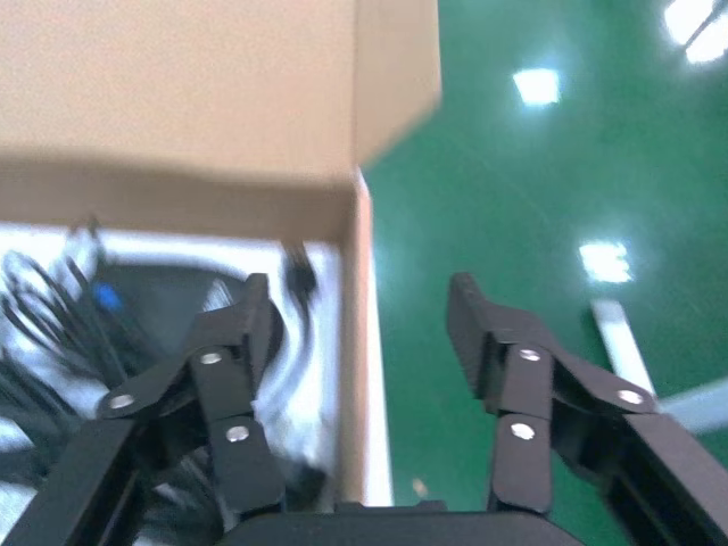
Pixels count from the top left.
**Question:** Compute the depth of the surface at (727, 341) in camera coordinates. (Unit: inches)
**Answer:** By my estimate, the surface at (727, 341) is 39.6 in from the camera.

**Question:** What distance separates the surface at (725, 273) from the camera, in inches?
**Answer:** The camera is separated from the surface at (725, 273) by 42.1 in.

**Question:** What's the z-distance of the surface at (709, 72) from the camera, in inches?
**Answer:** Relative to the camera, the surface at (709, 72) sits at a depth of 52.0 in.

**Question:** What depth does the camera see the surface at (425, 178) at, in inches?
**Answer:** The surface at (425, 178) is at a depth of 42.4 in.

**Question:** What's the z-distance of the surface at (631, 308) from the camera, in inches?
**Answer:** From where the picture was taken, the surface at (631, 308) is about 39.7 in away.

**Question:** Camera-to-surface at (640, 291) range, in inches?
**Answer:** The surface at (640, 291) sits 40.4 in from the camera.

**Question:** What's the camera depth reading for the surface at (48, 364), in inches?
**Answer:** In camera coordinates, the surface at (48, 364) has a depth of 9.0 in.

